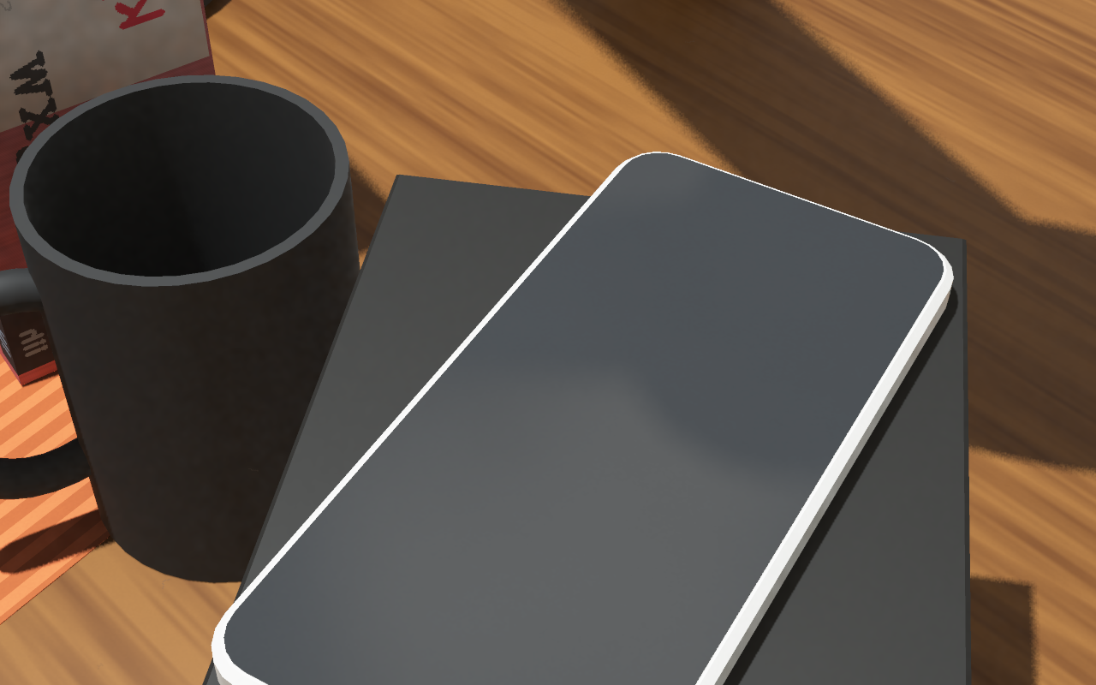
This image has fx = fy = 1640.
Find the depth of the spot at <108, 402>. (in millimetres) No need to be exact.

369 mm

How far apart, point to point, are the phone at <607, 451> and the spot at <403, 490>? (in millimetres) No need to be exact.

34 mm

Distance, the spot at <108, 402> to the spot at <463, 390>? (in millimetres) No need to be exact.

122 mm

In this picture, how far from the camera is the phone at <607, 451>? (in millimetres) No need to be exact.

271 mm

